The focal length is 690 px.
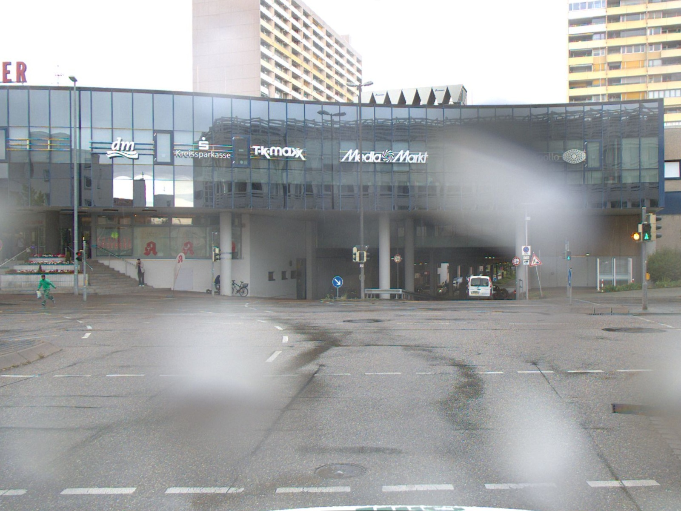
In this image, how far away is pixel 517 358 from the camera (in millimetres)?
10457

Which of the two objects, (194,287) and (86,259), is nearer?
(86,259)

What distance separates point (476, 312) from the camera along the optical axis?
22.2 meters

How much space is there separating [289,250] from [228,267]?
9.79 metres

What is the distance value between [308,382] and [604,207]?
41.8 m

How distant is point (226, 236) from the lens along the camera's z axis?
47354mm

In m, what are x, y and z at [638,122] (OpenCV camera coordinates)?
(20.08, -8.51, 45.37)

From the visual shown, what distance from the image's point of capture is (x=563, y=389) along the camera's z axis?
8.10 m

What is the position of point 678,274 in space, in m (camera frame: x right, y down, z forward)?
(22.45, 1.20, 44.70)

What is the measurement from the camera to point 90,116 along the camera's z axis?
1680 inches

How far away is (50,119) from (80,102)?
6.64 ft

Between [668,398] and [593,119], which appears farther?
[593,119]

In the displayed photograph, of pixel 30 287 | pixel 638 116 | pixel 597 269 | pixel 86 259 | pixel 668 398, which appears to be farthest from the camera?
pixel 597 269

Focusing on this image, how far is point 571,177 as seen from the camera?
46575 millimetres

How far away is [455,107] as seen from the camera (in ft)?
155

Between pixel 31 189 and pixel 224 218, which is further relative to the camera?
pixel 224 218

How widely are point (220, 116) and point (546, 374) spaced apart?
38.0 meters

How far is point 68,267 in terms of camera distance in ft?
144

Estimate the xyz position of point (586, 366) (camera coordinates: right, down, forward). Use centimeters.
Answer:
(354, 152, 974)

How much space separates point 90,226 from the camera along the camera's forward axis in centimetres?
5029

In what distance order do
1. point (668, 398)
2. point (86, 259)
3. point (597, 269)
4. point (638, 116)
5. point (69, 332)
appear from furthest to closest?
1. point (597, 269)
2. point (638, 116)
3. point (86, 259)
4. point (69, 332)
5. point (668, 398)

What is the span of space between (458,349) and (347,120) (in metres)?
35.8

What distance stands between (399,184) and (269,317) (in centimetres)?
2643
